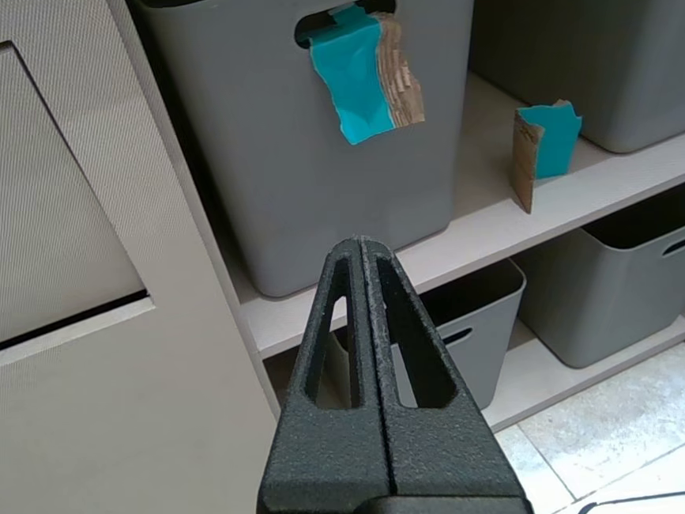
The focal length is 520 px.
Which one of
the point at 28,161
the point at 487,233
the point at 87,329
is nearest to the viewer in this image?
the point at 28,161

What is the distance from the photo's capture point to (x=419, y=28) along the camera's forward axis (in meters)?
0.405

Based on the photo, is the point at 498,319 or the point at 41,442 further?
the point at 498,319

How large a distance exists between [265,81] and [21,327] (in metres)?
0.256

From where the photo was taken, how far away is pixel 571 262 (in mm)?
773

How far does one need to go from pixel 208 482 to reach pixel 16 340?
29.5cm

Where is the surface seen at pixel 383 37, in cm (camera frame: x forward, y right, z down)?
(38.1, 2.9, -15.8)

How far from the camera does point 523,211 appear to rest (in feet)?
1.990

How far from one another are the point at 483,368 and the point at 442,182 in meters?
0.342

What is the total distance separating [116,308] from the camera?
1.304ft

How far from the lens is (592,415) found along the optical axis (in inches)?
34.77

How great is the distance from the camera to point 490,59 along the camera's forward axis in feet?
2.630

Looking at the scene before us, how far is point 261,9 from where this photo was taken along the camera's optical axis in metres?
0.339

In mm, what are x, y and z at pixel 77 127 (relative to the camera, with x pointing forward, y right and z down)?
(288, -151, -73)

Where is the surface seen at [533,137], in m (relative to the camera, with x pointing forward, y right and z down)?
(0.544, 0.193, -0.121)

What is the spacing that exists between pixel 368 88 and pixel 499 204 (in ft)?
0.945

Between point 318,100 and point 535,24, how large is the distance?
1.385ft

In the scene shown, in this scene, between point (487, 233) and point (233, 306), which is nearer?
point (233, 306)

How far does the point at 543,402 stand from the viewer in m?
0.877

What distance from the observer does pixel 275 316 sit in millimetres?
529

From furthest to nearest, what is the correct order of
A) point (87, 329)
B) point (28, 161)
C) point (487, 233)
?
point (487, 233)
point (87, 329)
point (28, 161)

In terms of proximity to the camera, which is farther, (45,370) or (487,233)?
(487,233)

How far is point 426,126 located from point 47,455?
1.464 ft
